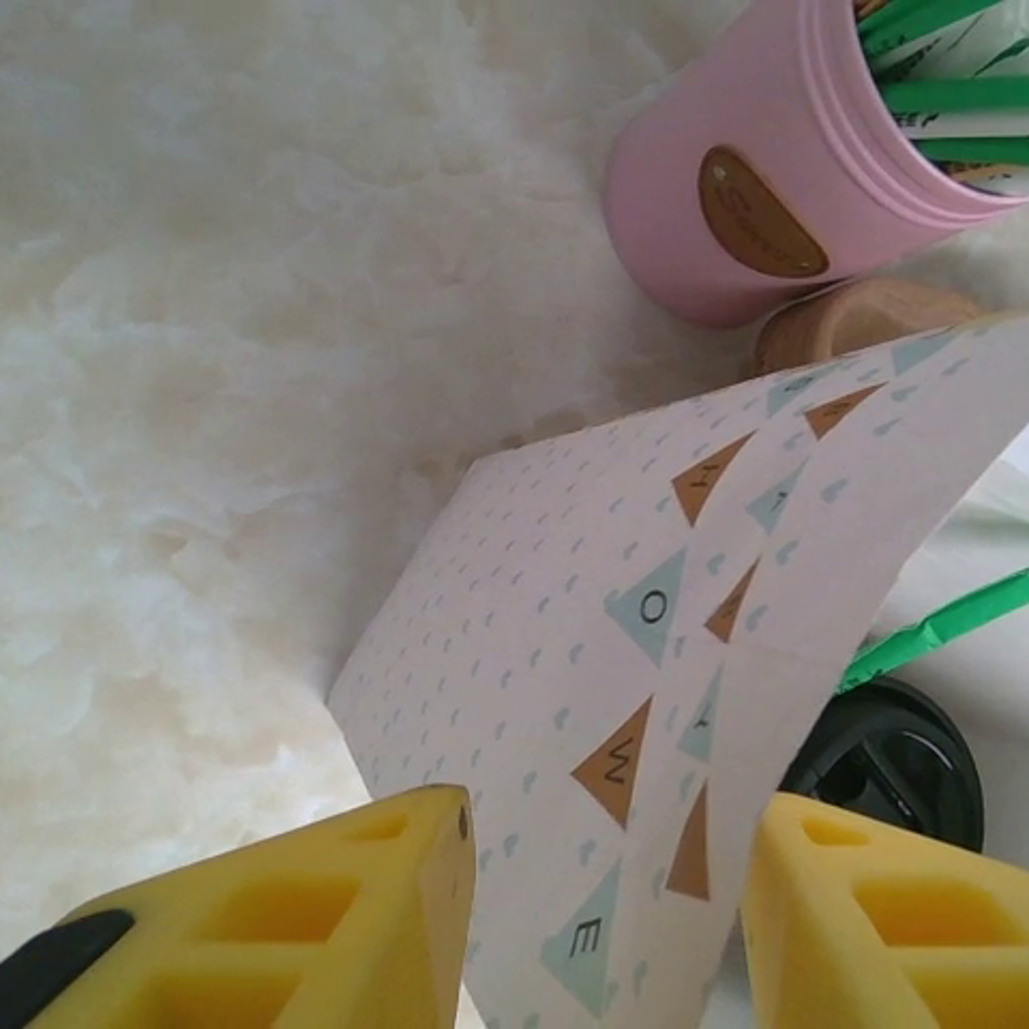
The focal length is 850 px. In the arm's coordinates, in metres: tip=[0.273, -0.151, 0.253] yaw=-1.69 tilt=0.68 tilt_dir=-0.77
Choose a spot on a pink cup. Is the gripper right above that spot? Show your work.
Pink cup: at (766, 183)
Spot straight below the gripper: (319, 654)
Error right in the picture ≈ 0.121 m
Error up in the picture ≈ 0.158 m
Picture right, in the arm's axes = (cos(yaw), sin(yaw)) = (cos(-1.69), sin(-1.69)) = (-0.119, -0.993)
Picture up, in the arm's axes = (-sin(yaw), cos(yaw)) = (0.993, -0.119)
Move = error right × picture right + error up × picture up = 0.121 × (-0.119, -0.993) + 0.158 × (0.993, -0.119) = (0.142, -0.139) m
New position = tip + move = (0.273, -0.151) + (0.142, -0.139) = (0.415, -0.290) m
Length of the move = √(0.142² + (-0.139)²) = 0.199 m
Lined up (within 0.02 m)? 0.199 ≥ 0.02, so no
